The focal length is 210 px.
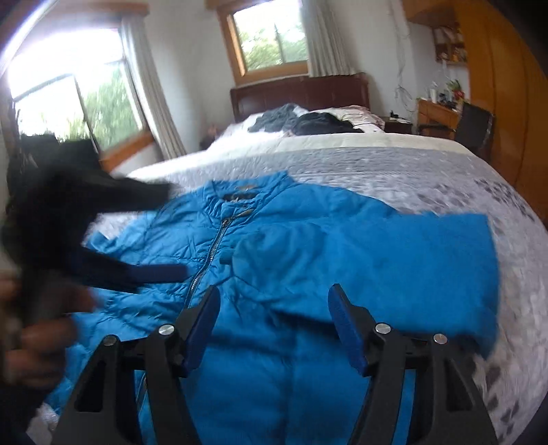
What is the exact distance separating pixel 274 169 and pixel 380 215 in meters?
0.28

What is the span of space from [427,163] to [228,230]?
1.479ft

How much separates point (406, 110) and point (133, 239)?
124.73 inches

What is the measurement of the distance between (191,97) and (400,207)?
309.0cm

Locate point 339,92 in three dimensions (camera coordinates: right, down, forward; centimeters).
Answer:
(82.5, -177.0, 212.0)

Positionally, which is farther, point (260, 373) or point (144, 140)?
point (144, 140)

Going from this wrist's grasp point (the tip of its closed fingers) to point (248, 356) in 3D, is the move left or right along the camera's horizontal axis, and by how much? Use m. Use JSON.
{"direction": "left", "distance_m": 0.022}

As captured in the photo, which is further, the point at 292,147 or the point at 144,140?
the point at 144,140

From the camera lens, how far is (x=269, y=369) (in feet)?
0.44

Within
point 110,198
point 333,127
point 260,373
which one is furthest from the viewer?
point 333,127

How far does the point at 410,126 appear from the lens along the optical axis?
1.93m

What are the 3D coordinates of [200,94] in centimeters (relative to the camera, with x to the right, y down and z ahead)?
(-110.2, -206.8, 248.8)

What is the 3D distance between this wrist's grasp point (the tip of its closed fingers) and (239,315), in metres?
0.07

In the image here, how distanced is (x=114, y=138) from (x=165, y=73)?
1.07 metres

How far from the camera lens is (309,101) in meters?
2.30

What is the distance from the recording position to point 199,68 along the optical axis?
86.98 inches

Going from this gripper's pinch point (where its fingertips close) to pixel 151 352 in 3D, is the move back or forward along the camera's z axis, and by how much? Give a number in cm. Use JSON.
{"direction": "back", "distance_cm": 7.0}

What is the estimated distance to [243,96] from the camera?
2401 mm

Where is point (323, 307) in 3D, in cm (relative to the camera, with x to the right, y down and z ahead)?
(4.0, 6.1, 16.0)

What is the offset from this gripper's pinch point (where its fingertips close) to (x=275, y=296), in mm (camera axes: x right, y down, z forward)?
(0, 20, 51)

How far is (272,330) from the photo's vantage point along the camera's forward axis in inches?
6.32

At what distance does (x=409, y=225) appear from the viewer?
0.654 feet

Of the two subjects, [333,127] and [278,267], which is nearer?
[278,267]

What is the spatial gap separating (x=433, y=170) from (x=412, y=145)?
0.18m

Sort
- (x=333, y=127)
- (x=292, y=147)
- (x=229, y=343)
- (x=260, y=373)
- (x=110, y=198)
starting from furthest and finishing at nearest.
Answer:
(x=333, y=127) > (x=292, y=147) > (x=229, y=343) > (x=260, y=373) > (x=110, y=198)

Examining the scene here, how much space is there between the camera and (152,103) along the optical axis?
5.148 ft

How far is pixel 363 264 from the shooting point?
18.4 centimetres
